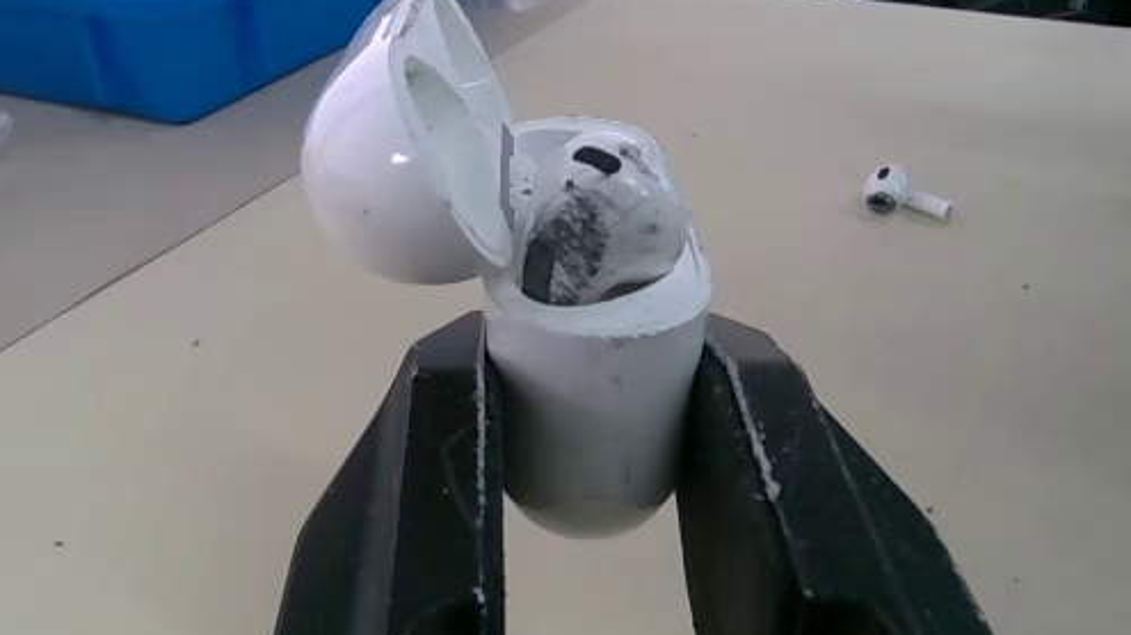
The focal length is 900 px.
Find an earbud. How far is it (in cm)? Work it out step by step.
Location: (608, 220)
Edges: (528, 218), (686, 218)
Apparent span = 686 - 528 = 158 px
Physical span ≈ 1.4 cm
Distance from the camera = focal length * physical span / apparent span = 900 * 1.4 / 158 = 8.0 cm
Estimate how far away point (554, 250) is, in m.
0.075
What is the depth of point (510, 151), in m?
0.085
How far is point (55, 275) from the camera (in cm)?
27.6
